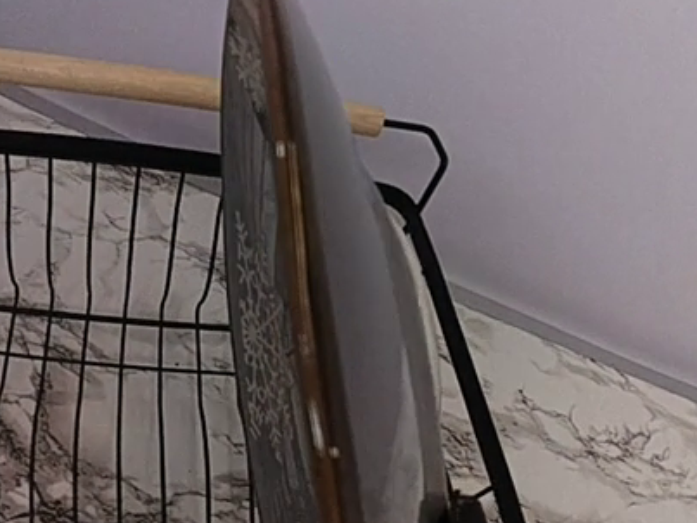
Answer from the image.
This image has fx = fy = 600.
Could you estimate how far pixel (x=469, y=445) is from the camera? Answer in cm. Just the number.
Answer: 43.9
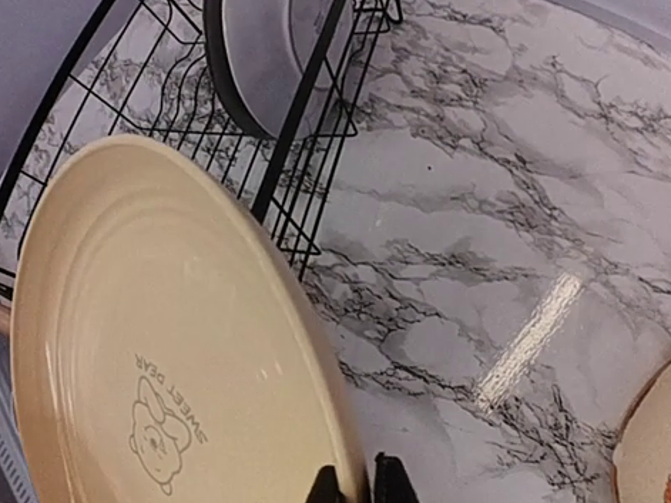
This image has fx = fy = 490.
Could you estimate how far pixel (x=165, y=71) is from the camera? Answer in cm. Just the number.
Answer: 61.7
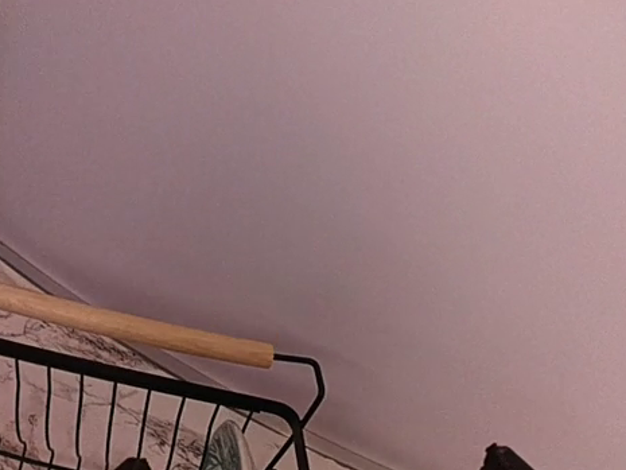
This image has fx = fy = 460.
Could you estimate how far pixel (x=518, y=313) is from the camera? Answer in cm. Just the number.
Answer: 38.9
